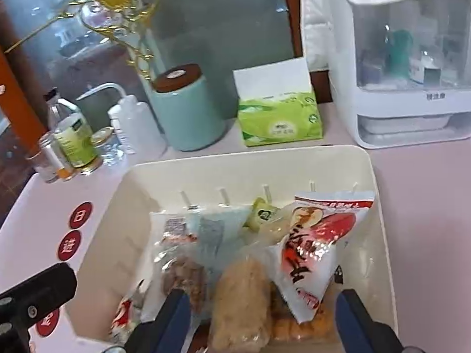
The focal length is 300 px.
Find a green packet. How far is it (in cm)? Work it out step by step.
Position in the image: (290, 116)
Edges: (239, 123), (319, 114)
Size in pixels = sqrt((319 - 239)**2 + (123 - 114)**2) = 81 px
True size ~ 12.4 cm
Depth = focal length * true size / size in pixels = 300 * 12.4 / 81 = 45.9 cm
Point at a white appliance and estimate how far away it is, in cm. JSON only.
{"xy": [401, 26], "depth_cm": 30.4}
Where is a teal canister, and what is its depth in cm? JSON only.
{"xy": [185, 107], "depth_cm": 45.8}
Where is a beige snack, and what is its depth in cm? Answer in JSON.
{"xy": [240, 316], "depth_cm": 24.3}
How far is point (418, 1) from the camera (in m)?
0.27
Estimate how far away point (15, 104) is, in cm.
48.5
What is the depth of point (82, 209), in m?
0.49
